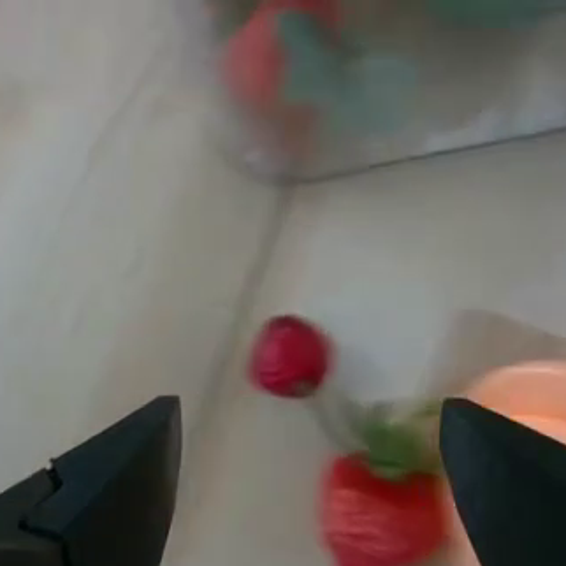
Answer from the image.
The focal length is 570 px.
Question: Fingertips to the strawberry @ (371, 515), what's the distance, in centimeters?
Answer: 4.3 centimeters

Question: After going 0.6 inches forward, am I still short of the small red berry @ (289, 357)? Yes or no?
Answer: Yes

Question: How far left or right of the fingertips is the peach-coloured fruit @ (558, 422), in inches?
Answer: Right: 2.3 inches

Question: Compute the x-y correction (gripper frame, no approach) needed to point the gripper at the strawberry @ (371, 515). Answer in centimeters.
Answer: Right: 1.7 centimeters, then down: 3.6 centimeters

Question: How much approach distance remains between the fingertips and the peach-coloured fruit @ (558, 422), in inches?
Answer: 0.7 inches

